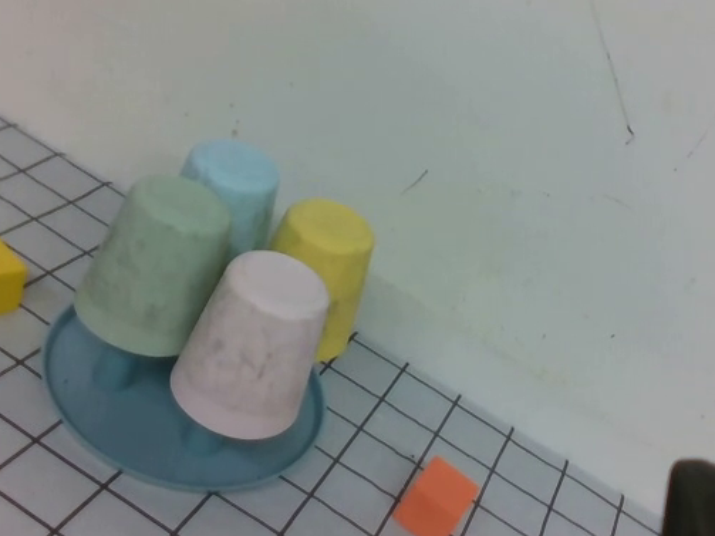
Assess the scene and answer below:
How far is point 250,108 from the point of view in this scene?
552mm

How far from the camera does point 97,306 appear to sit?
0.418 meters

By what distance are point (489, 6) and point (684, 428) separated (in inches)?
11.20

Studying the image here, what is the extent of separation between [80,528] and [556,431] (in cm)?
31.1

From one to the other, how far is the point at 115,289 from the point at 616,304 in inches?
11.40

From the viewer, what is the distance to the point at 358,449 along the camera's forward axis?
51.0 cm

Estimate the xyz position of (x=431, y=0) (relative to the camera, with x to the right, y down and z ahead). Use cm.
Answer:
(4.1, -14.8, 47.7)

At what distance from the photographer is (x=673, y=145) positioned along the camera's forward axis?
462mm

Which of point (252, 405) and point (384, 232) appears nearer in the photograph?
point (252, 405)

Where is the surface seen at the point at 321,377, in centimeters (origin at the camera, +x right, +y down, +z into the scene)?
(-2.2, 6.9, 54.2)

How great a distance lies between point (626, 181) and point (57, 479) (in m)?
0.337

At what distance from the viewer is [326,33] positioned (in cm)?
51.0

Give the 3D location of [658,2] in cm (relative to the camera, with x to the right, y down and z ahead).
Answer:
(15.1, -13.4, 43.4)

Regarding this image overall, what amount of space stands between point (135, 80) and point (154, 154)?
0.051 meters

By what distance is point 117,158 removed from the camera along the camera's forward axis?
1.998ft

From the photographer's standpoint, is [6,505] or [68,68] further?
[68,68]

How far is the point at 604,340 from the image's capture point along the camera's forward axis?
0.528 m

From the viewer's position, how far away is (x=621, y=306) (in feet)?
1.686

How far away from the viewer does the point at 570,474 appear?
568 mm

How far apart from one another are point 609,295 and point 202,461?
0.255m

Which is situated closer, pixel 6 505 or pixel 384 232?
pixel 6 505
